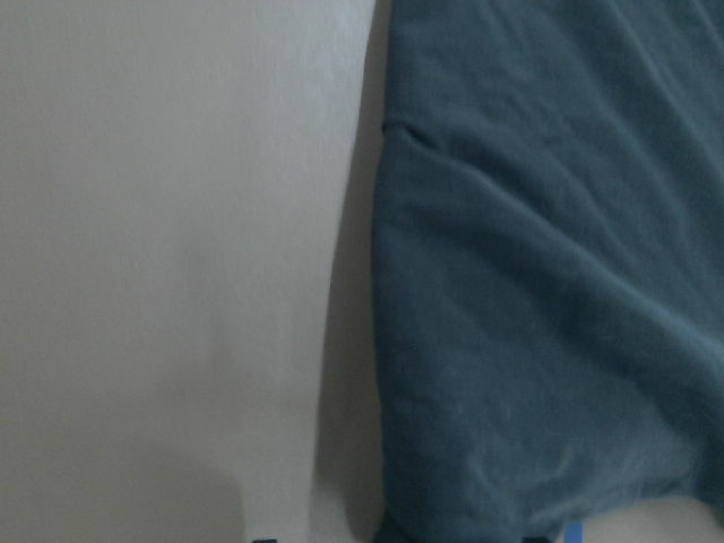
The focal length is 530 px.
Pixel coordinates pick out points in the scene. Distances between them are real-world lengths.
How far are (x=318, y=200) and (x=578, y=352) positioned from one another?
116 millimetres

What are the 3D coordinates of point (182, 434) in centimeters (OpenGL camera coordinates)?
(-5.0, -4.5, -14.6)

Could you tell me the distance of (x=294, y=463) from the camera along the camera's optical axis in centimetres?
15.9

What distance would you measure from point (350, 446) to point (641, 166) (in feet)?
0.595

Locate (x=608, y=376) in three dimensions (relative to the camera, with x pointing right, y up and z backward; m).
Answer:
(0.097, -0.040, -0.208)

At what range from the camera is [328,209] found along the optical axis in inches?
6.81

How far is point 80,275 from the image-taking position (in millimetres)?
139

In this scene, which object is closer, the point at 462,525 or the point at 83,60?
the point at 83,60

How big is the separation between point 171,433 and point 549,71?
7.81 inches

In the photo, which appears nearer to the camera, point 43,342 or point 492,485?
point 43,342

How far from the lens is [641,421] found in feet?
0.699

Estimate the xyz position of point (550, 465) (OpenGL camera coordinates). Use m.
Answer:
(0.068, -0.070, -0.192)

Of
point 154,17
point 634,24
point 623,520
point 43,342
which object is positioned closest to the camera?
point 43,342

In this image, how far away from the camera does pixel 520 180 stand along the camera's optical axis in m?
0.201

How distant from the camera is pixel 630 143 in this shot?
0.237 m

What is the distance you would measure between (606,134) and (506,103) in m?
0.057

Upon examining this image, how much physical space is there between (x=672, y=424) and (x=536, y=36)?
0.565ft

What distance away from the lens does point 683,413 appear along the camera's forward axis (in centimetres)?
22.2

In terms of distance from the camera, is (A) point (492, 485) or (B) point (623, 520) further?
(B) point (623, 520)

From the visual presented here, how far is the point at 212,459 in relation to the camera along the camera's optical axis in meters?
0.149

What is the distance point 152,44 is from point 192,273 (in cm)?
6.8

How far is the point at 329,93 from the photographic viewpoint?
6.99 inches

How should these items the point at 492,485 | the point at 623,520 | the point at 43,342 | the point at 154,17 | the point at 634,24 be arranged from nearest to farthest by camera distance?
the point at 43,342 < the point at 154,17 < the point at 492,485 < the point at 623,520 < the point at 634,24
